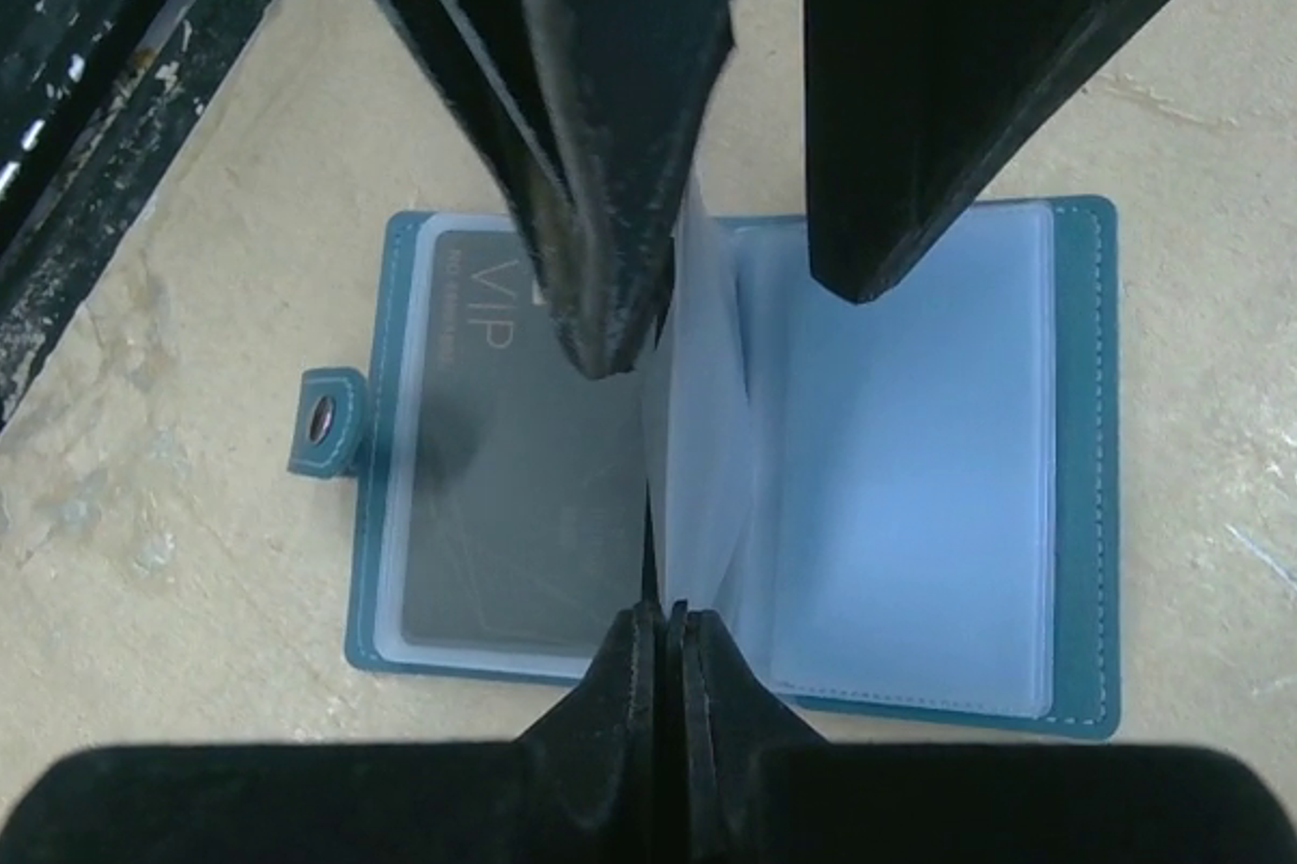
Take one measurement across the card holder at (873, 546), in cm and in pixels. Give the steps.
True size ≈ 16.4 cm
Edges: (296, 468), (1114, 468)
Apparent size = 1114 - 296 = 818 px
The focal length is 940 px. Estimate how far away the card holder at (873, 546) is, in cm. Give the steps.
Depth = focal length × true size / apparent size = 940 × 16.4 / 818 = 18.8 cm
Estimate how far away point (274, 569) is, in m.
0.214
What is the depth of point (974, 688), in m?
0.177
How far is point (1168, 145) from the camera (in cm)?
20.1
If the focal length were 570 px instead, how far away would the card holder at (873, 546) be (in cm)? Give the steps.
Depth = focal length × true size / apparent size = 570 × 16.4 / 818 = 11.4 cm
